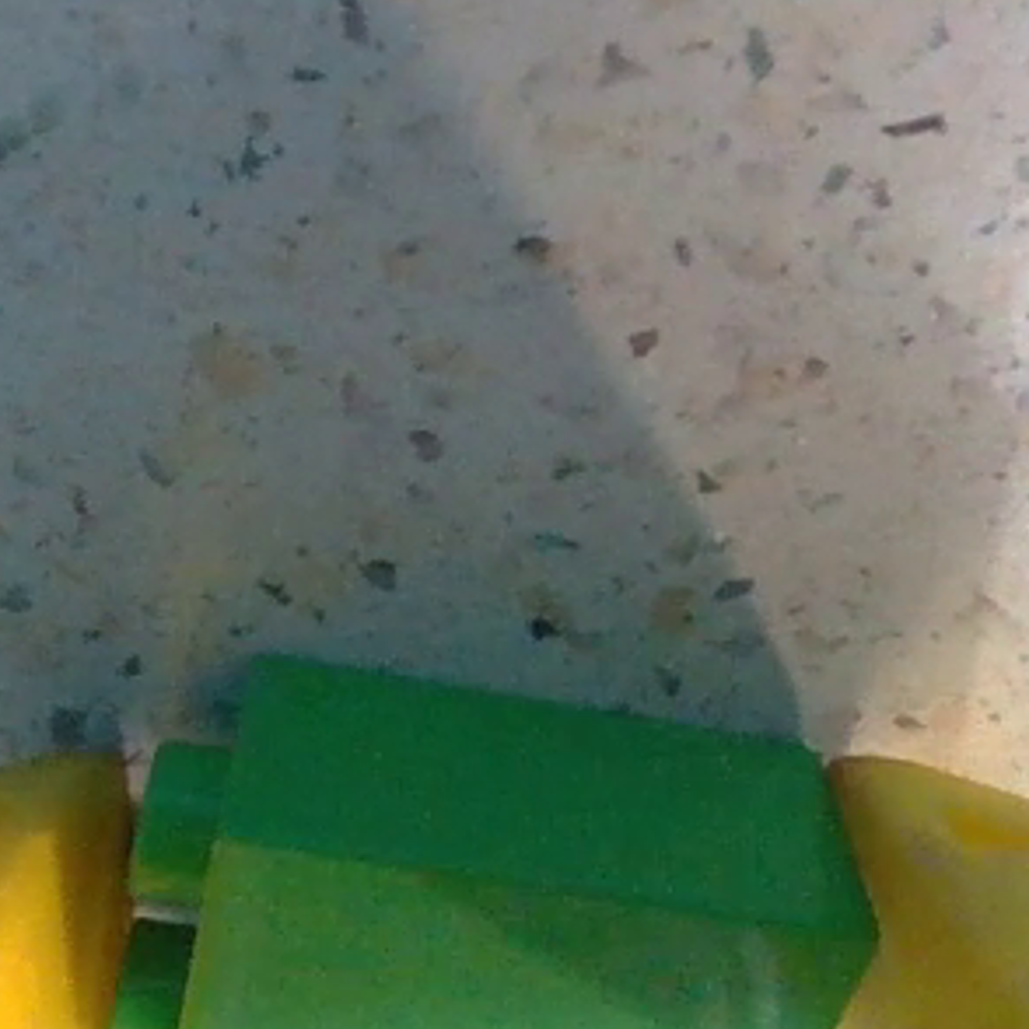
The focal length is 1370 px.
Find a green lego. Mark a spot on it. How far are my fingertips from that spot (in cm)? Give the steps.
Where the fingertips would meet: pixel (469, 831), depth ≈ 9.3 cm
Green lego: pixel (505, 981), depth ≈ 7.8 cm
Ahead = object depth - fingertip depth = 7.8 - 9.3 = -1.5 cm
Right of the fingertips ≈ 0.2 cm
Down from the fingertips ≈ 0.3 cm
Distance = √(ahead² + right² + down²) = √((-1.5)² + 0.2² + 0.3²) = 1.5 cm
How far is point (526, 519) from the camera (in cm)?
8.3
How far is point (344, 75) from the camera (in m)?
0.071
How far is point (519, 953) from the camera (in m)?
0.077
